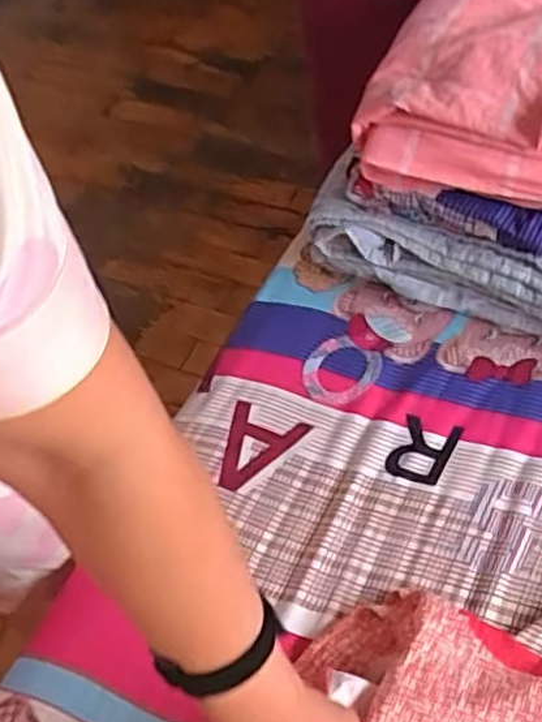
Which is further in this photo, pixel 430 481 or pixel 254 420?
pixel 254 420

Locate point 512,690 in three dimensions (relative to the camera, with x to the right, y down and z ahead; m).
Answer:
(0.198, 0.270, 0.592)

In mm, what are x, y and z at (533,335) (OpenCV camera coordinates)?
(295, -28, 831)

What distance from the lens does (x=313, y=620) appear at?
0.701m

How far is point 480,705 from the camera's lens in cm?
57.8

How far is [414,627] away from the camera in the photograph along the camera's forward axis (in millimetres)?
644

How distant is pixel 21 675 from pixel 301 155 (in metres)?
1.289

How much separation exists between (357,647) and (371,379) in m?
0.293

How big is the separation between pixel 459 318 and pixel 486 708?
0.435 m

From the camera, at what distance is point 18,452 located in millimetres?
327

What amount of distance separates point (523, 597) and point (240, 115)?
60.42 inches

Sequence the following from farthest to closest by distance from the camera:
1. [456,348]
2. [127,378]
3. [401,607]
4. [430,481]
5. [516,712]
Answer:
[456,348]
[430,481]
[401,607]
[516,712]
[127,378]

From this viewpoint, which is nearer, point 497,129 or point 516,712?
point 516,712

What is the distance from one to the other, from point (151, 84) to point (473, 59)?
4.742 feet

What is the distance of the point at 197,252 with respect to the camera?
166.4 cm

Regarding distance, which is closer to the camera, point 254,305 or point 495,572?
point 495,572

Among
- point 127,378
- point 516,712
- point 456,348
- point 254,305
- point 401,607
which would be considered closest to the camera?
point 127,378

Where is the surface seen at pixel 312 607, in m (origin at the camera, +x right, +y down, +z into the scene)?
(0.040, 0.234, 0.708)

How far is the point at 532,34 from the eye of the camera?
0.797 meters

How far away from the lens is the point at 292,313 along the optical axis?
931 millimetres

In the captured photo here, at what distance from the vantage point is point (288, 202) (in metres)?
1.675

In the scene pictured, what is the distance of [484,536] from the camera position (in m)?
0.713

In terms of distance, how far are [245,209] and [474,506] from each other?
1.097 m
